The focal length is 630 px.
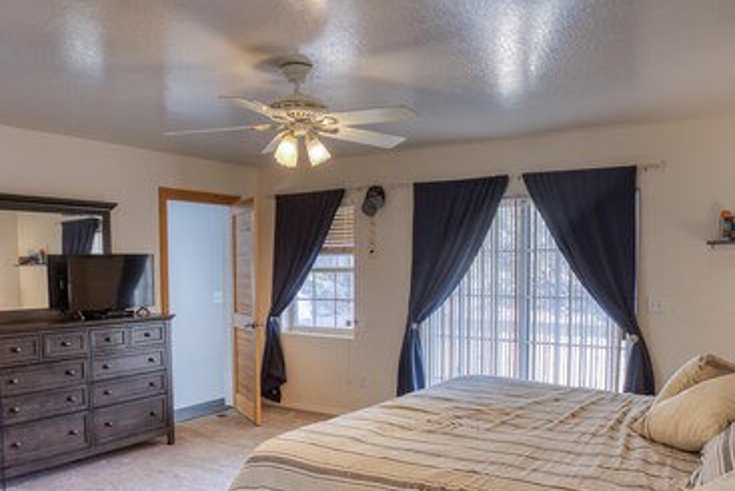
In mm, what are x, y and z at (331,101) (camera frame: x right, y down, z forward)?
(-220, -863, 3947)

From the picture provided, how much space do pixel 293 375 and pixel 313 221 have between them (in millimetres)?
1585

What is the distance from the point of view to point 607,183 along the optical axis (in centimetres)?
466

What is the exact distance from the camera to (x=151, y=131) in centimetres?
482

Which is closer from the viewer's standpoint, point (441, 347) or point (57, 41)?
point (57, 41)

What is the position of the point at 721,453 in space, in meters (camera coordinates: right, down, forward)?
(1.11, 0.65, 1.90)

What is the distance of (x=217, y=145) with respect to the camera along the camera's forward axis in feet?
17.7

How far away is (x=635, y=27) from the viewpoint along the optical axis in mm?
2769

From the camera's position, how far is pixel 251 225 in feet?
18.7

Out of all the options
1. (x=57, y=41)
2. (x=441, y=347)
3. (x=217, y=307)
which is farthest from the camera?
(x=217, y=307)

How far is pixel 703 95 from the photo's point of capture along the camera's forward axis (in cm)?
383

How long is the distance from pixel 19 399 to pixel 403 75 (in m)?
3.26

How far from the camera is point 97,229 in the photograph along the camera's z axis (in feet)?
16.8

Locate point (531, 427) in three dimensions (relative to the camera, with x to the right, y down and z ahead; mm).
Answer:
(709, 790, 2632)

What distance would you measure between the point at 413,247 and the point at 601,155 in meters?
1.69

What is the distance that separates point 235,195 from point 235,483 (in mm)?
4251

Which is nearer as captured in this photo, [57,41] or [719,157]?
[57,41]

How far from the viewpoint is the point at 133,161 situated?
215 inches

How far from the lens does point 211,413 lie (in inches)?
240

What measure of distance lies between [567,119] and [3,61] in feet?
11.2

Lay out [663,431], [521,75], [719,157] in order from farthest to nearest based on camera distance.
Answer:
1. [719,157]
2. [521,75]
3. [663,431]

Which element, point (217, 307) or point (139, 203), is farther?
point (217, 307)

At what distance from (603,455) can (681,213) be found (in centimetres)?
282
